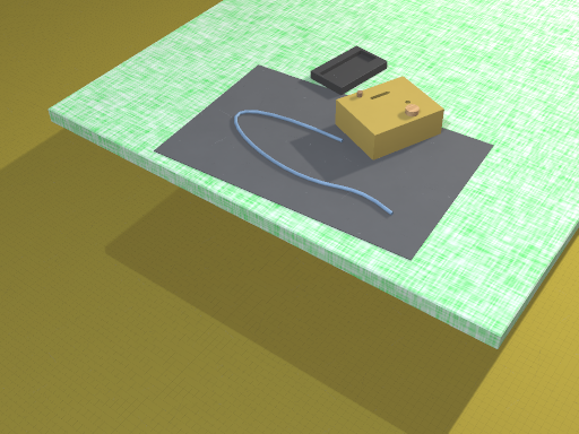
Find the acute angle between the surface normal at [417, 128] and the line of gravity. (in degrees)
About 90 degrees.
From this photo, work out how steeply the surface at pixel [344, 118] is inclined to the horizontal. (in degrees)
About 90 degrees.
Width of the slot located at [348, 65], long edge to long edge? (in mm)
About 36 mm.
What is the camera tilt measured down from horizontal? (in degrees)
About 43 degrees.
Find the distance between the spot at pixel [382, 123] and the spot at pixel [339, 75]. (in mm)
About 205 mm.
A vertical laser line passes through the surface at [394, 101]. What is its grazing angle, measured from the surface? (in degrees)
About 90 degrees.
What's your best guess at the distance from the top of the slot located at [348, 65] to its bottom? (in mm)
About 8 mm.
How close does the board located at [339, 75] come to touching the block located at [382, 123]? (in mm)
About 62 mm.
